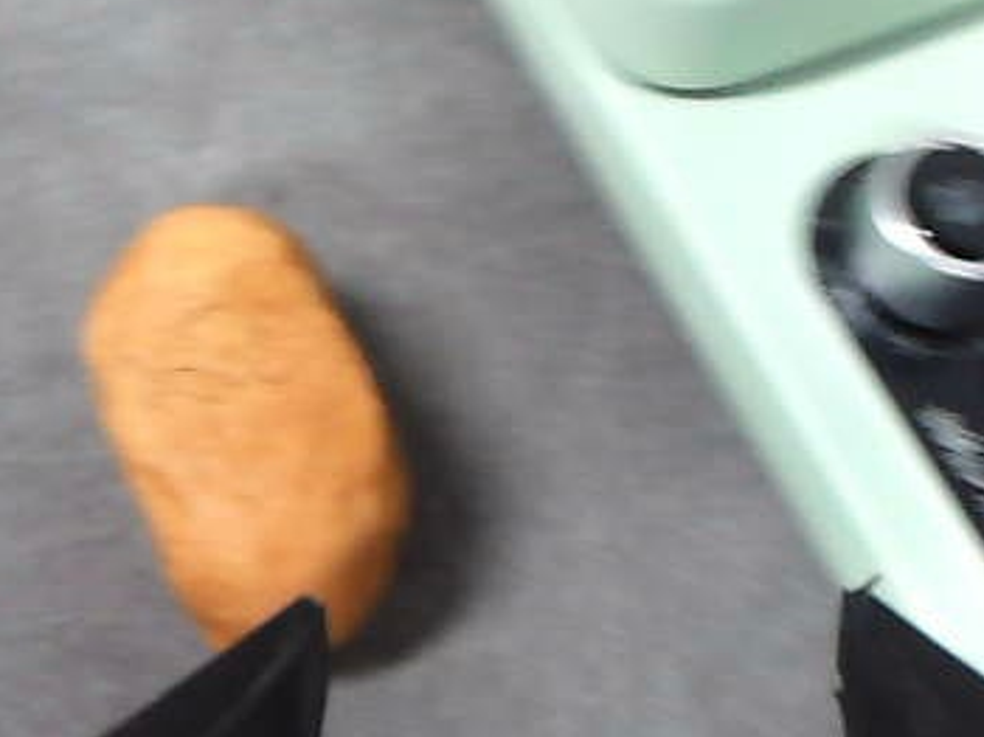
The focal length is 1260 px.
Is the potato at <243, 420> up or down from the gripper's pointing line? down
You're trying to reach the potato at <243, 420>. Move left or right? left
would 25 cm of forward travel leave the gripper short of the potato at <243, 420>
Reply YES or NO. NO
